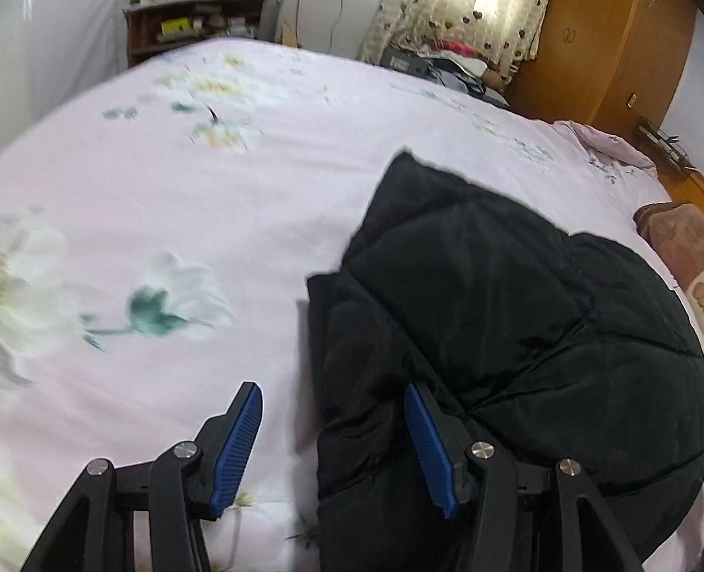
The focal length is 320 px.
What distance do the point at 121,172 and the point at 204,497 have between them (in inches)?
9.82

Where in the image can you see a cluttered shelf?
(197, 20)

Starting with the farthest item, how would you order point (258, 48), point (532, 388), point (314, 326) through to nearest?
point (258, 48), point (314, 326), point (532, 388)

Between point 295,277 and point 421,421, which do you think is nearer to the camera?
point 421,421

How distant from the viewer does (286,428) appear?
5.38 inches

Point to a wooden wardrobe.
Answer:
(618,31)

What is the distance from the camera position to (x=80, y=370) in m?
0.106

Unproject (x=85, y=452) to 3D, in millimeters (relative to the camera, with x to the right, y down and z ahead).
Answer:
(-118, 73, 87)

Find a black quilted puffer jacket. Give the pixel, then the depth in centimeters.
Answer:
[515,302], 12.5 centimeters

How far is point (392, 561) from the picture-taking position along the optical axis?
83 millimetres

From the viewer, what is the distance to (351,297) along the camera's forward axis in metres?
0.136

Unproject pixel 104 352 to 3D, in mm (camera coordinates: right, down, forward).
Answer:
(-122, 31, 118)

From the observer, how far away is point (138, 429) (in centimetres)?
10.7

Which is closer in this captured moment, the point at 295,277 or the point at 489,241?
the point at 489,241

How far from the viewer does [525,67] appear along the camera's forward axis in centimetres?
136.3

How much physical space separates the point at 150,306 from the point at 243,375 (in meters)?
0.065

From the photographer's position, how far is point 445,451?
0.242 ft

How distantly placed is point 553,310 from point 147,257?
0.723ft

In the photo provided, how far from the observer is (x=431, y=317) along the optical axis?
123 mm

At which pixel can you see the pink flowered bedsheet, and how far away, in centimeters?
(181, 184), 21.0 centimeters

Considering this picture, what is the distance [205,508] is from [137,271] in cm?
14.8
